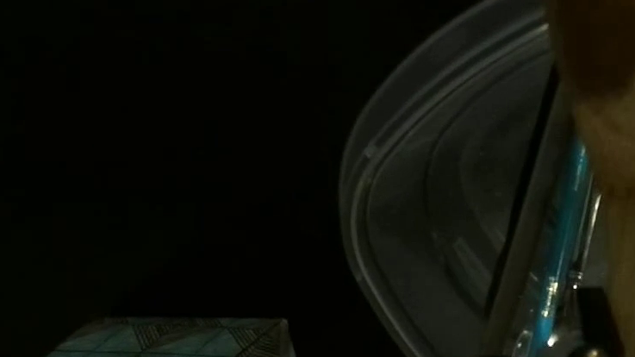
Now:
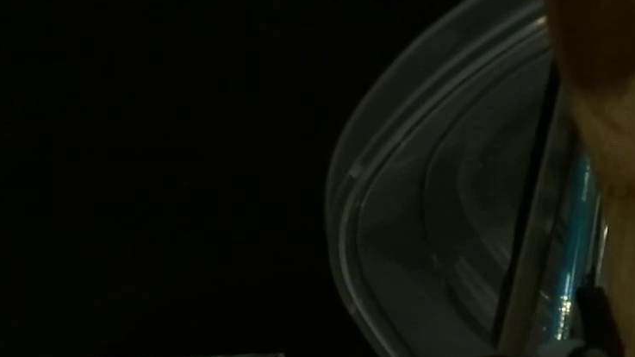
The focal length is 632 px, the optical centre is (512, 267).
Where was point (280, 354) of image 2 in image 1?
[283, 320]
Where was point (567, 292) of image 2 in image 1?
[555, 276]
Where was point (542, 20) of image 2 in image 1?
[544, 27]
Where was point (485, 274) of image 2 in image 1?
[480, 255]
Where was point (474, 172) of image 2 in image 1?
[475, 158]
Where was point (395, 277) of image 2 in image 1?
[398, 251]
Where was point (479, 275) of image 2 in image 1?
[475, 255]
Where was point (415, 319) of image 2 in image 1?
[414, 291]
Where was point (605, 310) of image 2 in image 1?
on the gripper
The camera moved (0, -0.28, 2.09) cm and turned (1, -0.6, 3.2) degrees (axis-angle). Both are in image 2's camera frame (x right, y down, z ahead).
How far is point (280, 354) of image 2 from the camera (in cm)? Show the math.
In image 1: (283, 320)
Lens distortion: small
Without the rotation = (283, 320) rotated by (-1, 0.6, -3.2) degrees = (294, 343)
Shift in x = 294 - 280 = 14 px
Pixels from centre = 294 - 512 = -218 px
Depth = (focal length * move right - pixels from centre * move ahead) / shift = (632 * 0 - (-218) * 2.09) / 14 = (0 - (-455.62)) / 14 = 455.62 / 14 = 32.5 cm
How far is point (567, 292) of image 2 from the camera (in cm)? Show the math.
In image 1: (555, 276)
Lens distortion: small
Without the rotation = (555, 276) rotated by (-1, 0.6, -3.2) degrees = (562, 284)
Shift in y = 284 - 292 = -8 px, too small to triangulate
Depth ≈ 22.4 cm
